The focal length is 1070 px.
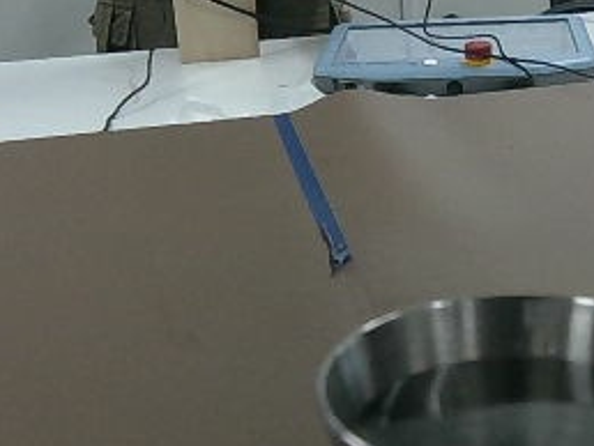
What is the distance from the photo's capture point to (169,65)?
1285 mm

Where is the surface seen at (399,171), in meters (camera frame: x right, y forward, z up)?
(0.056, 0.584, 0.028)

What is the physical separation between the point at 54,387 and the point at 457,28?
0.916 metres

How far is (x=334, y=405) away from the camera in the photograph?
0.663 ft

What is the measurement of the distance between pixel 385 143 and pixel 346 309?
211mm

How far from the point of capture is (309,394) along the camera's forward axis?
0.381 m

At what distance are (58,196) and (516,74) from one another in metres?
0.593

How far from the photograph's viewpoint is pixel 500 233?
1.621ft

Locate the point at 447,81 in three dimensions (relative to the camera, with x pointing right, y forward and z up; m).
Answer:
(0.151, 1.063, 0.142)

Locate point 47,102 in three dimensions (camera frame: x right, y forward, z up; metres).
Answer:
(-0.259, 1.163, 0.127)

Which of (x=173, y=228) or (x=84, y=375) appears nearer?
(x=84, y=375)

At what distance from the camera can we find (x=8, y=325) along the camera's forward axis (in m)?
0.454

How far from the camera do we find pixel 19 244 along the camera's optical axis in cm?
53.1

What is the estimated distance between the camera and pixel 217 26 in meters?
1.277

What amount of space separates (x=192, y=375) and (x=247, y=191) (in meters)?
0.187

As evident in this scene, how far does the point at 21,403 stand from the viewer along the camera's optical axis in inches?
15.56

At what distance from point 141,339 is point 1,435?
7.0 centimetres

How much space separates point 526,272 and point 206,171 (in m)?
0.220

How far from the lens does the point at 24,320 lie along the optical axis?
1.493ft
